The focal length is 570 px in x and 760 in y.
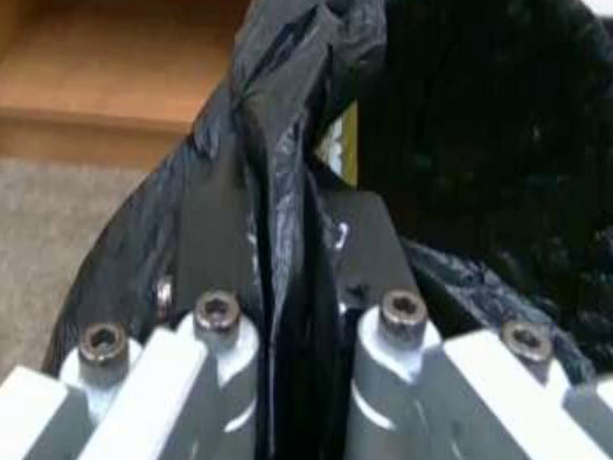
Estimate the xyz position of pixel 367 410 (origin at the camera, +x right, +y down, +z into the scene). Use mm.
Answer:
(10, 22, 99)

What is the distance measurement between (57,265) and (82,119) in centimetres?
14.0

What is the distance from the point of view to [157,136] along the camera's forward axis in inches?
25.77

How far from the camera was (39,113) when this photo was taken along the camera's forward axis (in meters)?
0.629

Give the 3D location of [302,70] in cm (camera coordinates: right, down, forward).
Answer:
(-0.1, -2.8, 13.3)

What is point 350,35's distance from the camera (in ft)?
0.468

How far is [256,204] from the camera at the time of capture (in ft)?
0.383

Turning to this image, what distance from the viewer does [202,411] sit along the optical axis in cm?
8.4

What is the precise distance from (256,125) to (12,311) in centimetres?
49.7

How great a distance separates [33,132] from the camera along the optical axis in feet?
2.122

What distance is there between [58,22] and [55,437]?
0.773 metres

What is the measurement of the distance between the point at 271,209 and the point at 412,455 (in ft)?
0.139

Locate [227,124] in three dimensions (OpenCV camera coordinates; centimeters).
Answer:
(-2.0, -2.0, 13.8)

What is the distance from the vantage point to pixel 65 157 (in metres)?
0.668

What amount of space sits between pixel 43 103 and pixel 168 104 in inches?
5.83

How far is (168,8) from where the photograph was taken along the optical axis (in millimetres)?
797

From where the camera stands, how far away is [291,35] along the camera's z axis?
140 millimetres

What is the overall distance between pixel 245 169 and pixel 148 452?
6.3cm
